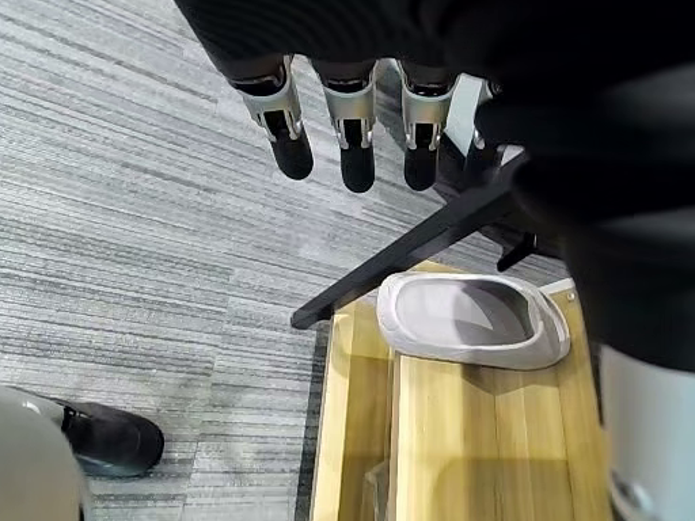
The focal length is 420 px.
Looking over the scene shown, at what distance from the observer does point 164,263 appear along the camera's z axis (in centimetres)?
65.7

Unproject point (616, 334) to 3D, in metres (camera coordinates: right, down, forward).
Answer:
(0.038, 0.010, 0.057)

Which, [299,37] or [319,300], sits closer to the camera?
[299,37]

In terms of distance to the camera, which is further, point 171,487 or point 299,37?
point 171,487

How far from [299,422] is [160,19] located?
2.431 feet

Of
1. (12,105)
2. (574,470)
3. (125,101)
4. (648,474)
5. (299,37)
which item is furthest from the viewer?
(125,101)

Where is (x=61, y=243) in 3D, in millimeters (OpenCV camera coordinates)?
(-383, -22, 612)

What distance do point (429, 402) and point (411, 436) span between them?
0.037 metres

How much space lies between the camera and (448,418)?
40.5cm

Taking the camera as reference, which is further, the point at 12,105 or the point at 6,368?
the point at 12,105

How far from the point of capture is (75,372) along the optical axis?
1.840 ft

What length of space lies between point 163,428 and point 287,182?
450mm

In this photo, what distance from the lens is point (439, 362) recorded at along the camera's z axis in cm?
42.2

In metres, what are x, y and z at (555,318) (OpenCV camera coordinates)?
(0.236, 0.065, 0.462)

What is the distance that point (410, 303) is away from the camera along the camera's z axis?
41.0 cm

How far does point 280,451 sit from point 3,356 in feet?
1.185

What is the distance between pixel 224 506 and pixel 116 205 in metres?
0.452

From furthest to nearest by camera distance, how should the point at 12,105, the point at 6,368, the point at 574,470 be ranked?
the point at 12,105 > the point at 6,368 > the point at 574,470

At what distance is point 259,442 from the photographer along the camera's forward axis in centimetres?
61.9

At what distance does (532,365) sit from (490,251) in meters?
0.585

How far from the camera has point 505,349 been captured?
1.303 ft

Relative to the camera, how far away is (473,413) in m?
0.418

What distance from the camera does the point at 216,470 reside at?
58.6 centimetres
